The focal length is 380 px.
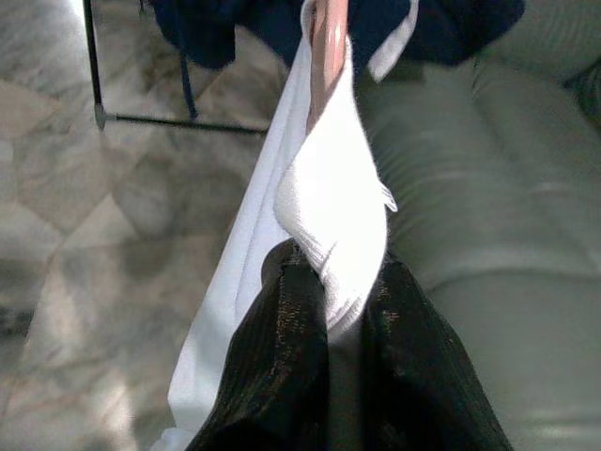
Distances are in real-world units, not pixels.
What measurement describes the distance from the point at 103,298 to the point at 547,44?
3.458ft

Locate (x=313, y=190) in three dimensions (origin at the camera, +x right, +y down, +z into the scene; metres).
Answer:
(0.002, -0.005, 0.068)

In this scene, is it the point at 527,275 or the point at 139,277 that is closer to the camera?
the point at 527,275

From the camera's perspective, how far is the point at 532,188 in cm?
55.1

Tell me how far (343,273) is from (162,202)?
2.890 ft

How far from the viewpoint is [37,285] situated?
722 mm

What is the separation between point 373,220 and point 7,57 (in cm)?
142.4

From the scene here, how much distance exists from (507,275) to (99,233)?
2.519 ft

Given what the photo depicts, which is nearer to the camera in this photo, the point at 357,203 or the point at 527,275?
the point at 357,203

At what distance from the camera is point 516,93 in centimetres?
77.6

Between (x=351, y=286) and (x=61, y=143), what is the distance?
107.4cm

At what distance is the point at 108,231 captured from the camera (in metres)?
0.81

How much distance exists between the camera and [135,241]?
81.2 cm

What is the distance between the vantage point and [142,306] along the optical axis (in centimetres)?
73.0

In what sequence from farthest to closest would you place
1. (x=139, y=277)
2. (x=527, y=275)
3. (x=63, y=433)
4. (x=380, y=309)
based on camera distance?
(x=139, y=277), (x=63, y=433), (x=527, y=275), (x=380, y=309)

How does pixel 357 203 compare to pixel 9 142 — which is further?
pixel 9 142

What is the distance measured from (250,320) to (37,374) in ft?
2.45

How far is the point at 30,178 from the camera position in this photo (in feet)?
2.81

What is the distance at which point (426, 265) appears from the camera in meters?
0.47

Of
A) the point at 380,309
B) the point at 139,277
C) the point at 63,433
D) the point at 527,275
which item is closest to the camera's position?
the point at 380,309

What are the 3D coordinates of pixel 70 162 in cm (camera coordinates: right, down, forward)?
(-55.3, -14.1, 90.2)

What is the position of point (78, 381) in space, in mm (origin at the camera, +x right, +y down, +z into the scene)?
(-372, 268, 628)

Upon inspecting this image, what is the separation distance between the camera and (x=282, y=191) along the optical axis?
7.1cm
